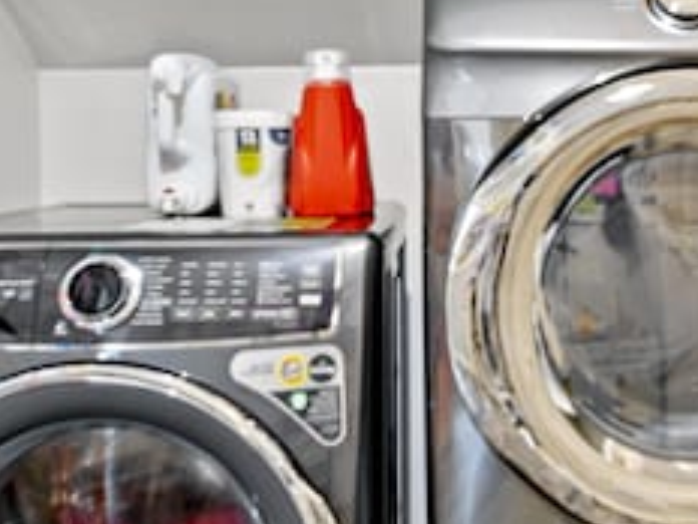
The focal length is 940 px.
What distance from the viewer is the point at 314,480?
1.16m

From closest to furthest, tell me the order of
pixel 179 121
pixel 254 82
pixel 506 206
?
pixel 506 206 < pixel 179 121 < pixel 254 82

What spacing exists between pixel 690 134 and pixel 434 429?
50cm

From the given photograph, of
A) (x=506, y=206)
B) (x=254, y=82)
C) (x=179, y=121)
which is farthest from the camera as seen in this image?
(x=254, y=82)

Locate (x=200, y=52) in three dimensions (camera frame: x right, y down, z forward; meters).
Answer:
(-0.28, -0.42, 1.92)

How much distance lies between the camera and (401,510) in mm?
1784

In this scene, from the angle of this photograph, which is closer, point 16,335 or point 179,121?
point 16,335

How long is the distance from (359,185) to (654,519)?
69cm

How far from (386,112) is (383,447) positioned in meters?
0.85

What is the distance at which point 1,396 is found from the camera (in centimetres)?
122

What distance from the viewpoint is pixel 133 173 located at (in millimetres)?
2011

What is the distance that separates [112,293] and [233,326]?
0.15 m

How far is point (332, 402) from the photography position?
116 cm

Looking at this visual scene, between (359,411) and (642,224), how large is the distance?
44cm

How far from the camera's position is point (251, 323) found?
3.86 ft

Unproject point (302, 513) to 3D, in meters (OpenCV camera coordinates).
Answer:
(-0.05, 0.28, 1.14)

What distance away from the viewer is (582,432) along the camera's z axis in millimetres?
1200

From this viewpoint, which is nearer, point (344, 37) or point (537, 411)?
point (537, 411)

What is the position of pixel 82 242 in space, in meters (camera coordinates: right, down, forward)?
(-0.32, -0.03, 1.24)

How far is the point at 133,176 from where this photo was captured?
2.01 meters

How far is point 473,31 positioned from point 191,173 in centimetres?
61

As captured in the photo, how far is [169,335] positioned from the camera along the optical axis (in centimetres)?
119

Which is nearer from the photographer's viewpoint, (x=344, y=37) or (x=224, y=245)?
(x=224, y=245)
